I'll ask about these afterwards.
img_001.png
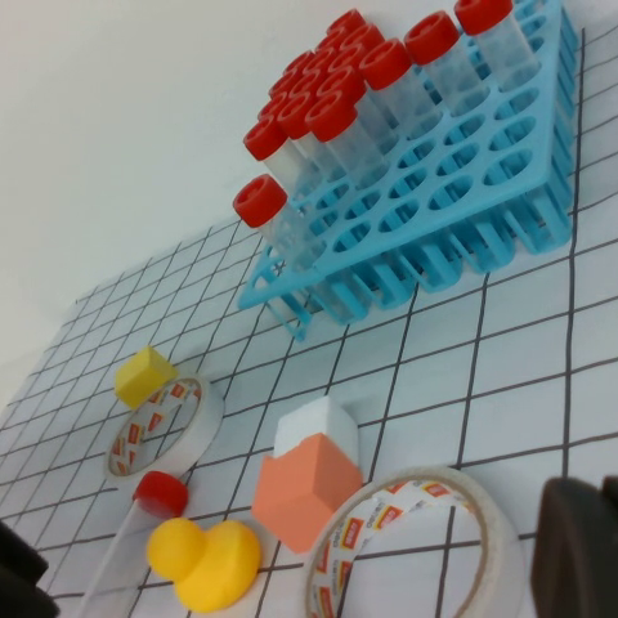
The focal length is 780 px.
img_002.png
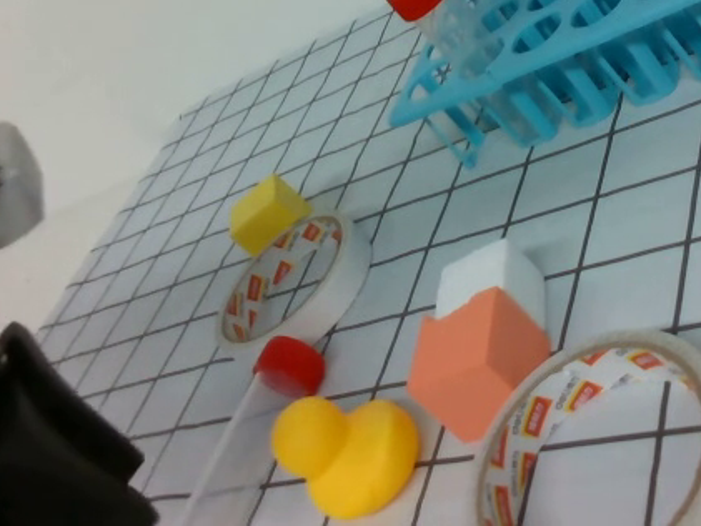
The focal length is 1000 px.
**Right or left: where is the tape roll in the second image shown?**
right

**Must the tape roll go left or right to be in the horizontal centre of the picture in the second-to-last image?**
left

